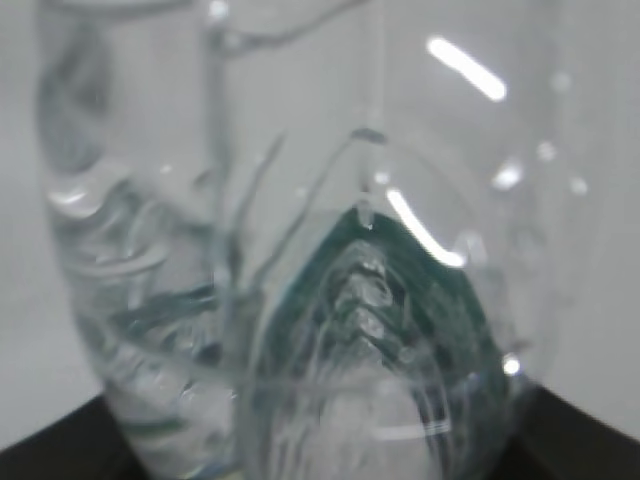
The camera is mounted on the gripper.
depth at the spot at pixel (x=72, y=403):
27.6 cm
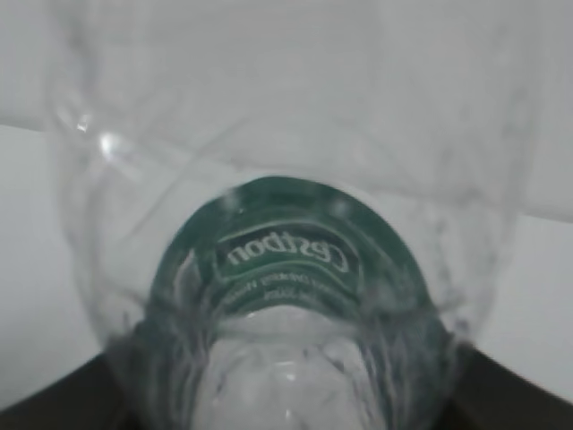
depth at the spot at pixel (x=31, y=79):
45.6 cm
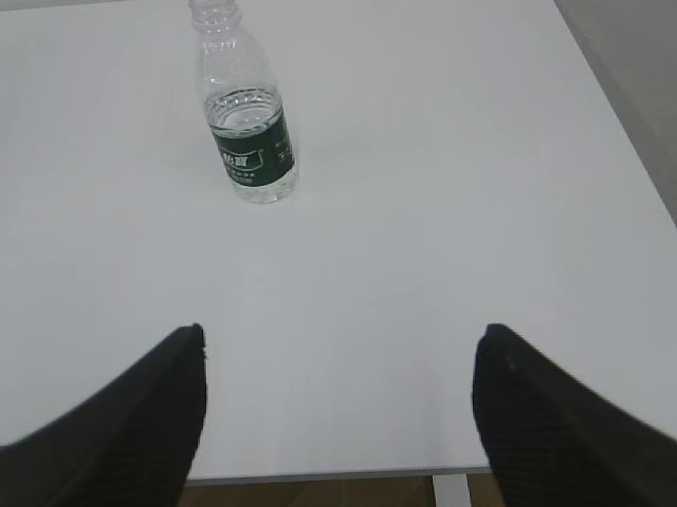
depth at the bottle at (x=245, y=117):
35.9 cm
